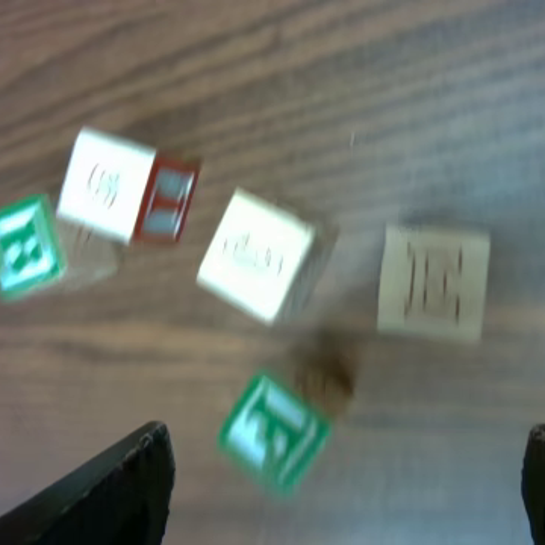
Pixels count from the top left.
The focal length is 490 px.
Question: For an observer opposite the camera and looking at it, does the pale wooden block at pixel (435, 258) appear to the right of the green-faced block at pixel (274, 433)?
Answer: no

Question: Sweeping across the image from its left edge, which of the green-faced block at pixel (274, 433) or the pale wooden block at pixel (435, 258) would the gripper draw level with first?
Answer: the green-faced block

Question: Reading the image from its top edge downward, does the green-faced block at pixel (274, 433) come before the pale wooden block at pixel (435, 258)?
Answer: no

